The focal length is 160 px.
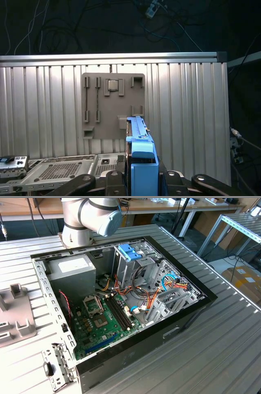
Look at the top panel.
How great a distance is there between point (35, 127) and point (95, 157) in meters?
0.22

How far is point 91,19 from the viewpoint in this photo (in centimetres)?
136.5

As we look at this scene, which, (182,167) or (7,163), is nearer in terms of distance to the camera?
(7,163)

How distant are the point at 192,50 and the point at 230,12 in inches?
20.19

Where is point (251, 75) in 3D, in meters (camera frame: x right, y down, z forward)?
(1.133, -0.236, 1.490)

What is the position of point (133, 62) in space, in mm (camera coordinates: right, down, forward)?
(10, -129, 551)

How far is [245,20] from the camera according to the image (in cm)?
147.9

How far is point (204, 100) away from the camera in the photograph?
1.871 ft

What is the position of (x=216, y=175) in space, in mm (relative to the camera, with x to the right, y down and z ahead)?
(308, 271, 572)

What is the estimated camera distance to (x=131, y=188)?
0.347ft

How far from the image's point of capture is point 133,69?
0.55 meters

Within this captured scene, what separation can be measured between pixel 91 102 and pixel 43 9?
1.28 m

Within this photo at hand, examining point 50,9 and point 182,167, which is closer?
point 182,167

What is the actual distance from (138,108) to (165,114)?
10.3 cm

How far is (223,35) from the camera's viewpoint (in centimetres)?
146.5

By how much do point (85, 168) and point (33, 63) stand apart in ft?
1.23

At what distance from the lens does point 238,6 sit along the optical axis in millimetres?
1472

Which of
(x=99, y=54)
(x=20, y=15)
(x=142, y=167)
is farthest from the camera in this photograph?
(x=20, y=15)

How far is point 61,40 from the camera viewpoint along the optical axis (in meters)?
1.35

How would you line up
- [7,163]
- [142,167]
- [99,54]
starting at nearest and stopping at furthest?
[142,167] → [7,163] → [99,54]

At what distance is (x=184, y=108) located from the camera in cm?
56.4

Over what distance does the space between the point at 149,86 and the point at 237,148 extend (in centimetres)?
135.7

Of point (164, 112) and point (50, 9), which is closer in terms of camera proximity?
point (164, 112)
